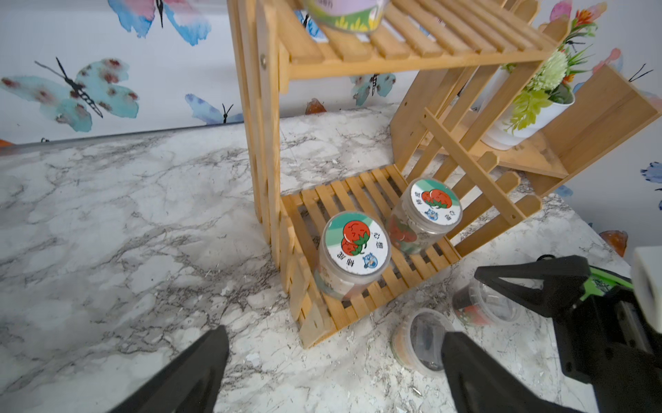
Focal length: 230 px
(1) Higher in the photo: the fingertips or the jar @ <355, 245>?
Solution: the jar @ <355, 245>
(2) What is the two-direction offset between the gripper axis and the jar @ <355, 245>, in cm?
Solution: right 2.4 and down 6.6
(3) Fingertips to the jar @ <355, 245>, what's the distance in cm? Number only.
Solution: 17.2
